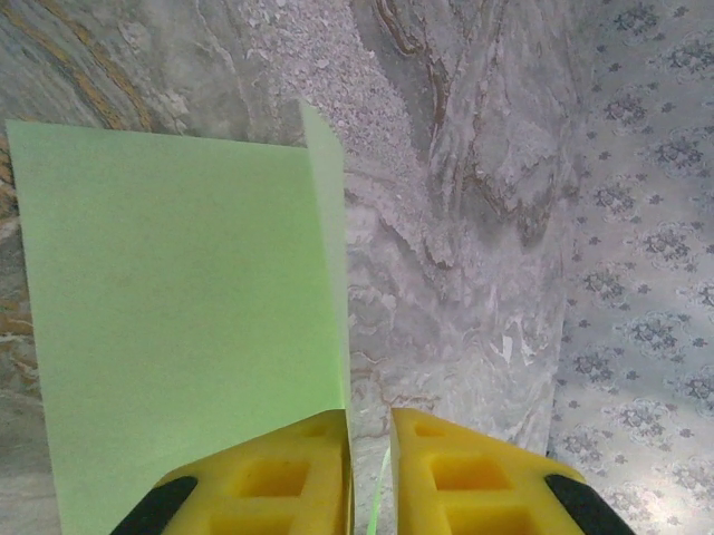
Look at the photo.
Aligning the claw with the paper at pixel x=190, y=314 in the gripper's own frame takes 0.05m left and 0.01m up.
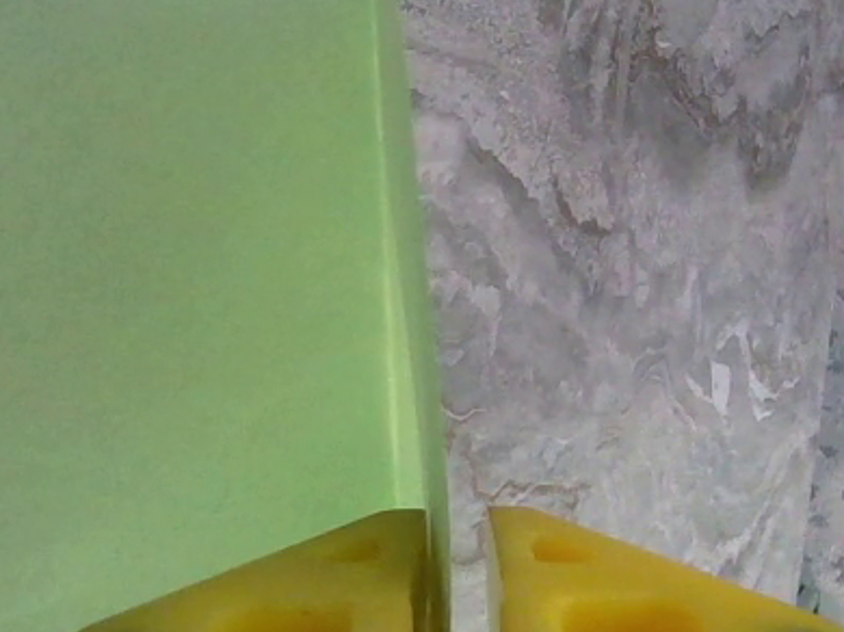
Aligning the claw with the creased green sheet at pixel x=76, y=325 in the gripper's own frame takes 0.05m left and 0.02m up.
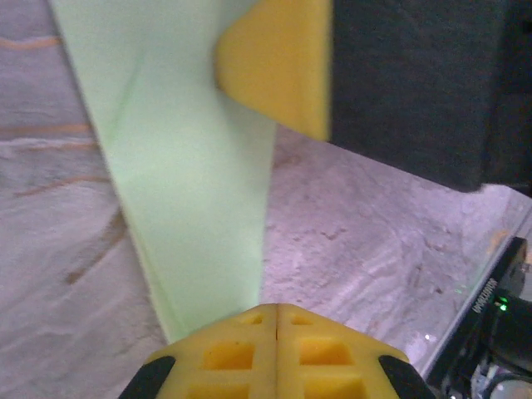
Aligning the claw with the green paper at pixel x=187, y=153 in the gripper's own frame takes 0.02m left and 0.04m up.
